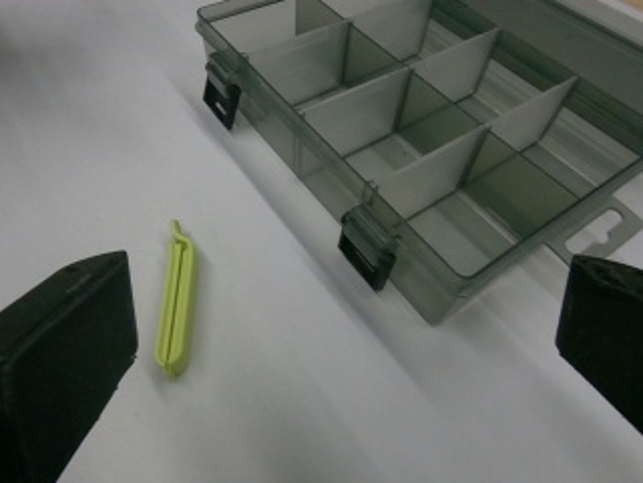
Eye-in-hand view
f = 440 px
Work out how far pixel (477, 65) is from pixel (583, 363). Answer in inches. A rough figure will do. 8 inches
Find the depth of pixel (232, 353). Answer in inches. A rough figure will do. 7 inches
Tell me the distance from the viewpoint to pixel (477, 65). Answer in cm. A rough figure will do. 24 centimeters
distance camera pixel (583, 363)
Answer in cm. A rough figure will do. 8 centimeters
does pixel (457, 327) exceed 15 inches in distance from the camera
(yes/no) no
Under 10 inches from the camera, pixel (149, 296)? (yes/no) yes
